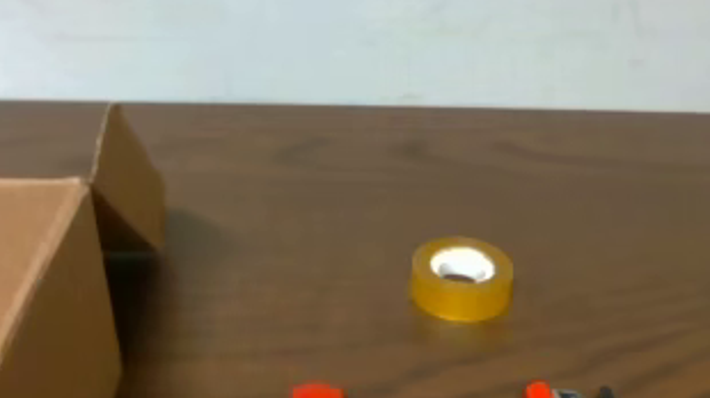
Q1. Please say which way the yellow tape roll at (463, 273) must be moved horizontally for it to be centred in this photo.
A1. left

Q2. With the gripper fingers opening to 1.2 inches, is the yellow tape roll at (463, 273) narrow enough to fit between them? True or false?
A2. false

